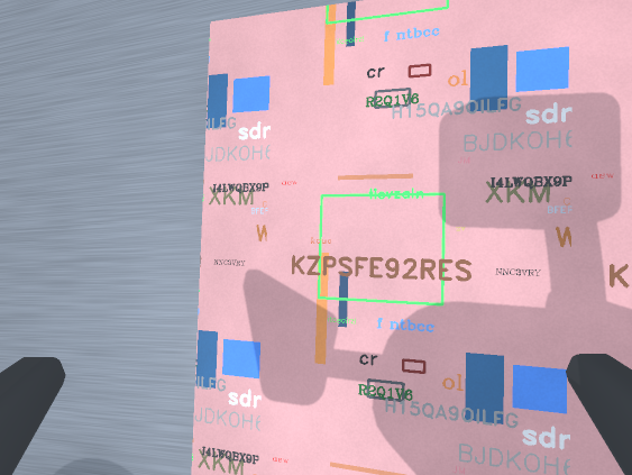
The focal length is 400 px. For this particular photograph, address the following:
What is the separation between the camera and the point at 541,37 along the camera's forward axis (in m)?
0.14

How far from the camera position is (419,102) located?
145mm

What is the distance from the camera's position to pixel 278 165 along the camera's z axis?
15.8 centimetres

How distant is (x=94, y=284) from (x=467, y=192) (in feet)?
0.63

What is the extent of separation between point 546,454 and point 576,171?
0.09 metres

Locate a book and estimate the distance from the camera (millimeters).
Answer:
(430,248), 141 millimeters

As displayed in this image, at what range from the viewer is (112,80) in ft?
0.73

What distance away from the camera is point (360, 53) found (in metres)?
0.15

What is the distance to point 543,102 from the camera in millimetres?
135

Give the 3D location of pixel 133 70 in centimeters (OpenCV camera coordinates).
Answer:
(-9.9, -9.0, 22.0)

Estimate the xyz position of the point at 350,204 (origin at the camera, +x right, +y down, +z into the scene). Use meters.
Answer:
(0.013, -0.012, 0.149)

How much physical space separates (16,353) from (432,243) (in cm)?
23.8

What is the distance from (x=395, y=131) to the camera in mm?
147

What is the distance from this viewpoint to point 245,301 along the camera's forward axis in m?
0.16

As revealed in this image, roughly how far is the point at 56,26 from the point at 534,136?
0.26 metres
